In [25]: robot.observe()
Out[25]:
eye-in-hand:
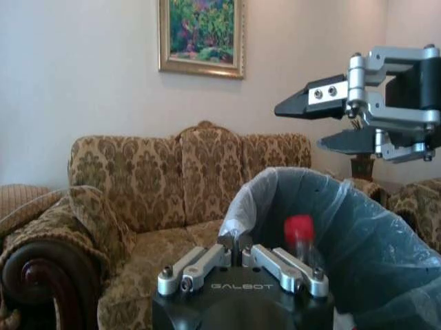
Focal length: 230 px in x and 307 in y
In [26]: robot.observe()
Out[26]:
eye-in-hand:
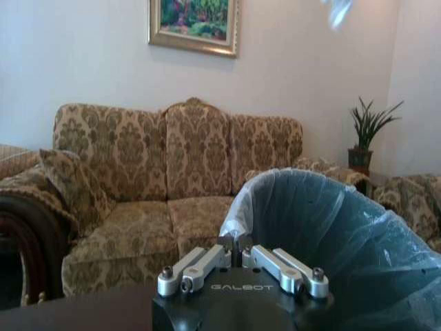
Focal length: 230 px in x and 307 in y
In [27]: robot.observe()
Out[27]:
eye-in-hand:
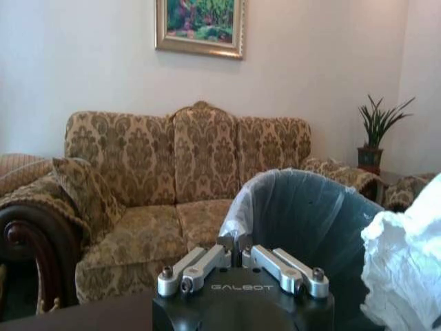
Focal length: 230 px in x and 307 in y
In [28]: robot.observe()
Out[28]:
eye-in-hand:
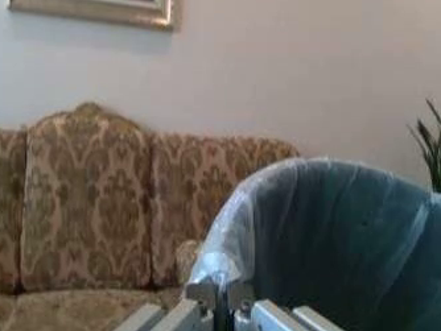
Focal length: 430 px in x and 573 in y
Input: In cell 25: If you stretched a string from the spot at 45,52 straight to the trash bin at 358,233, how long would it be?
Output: Best guess: 2.06 m.
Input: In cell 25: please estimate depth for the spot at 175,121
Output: Around 1.98 m.
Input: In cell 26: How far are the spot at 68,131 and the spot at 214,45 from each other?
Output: They're about 1.30 m apart.
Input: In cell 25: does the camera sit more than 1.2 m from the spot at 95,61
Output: yes
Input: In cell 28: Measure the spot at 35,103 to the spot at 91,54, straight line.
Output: Somewhere around 0.33 m.
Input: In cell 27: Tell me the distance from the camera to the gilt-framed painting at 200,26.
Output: I'd estimate 1.99 m.
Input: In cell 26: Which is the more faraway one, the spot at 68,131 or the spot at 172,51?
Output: Looks like the spot at 172,51.
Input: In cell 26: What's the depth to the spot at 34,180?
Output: Around 1.06 m.
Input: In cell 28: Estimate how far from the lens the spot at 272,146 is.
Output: About 2.11 m.
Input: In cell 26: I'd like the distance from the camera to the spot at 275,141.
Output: 2.03 m or so.
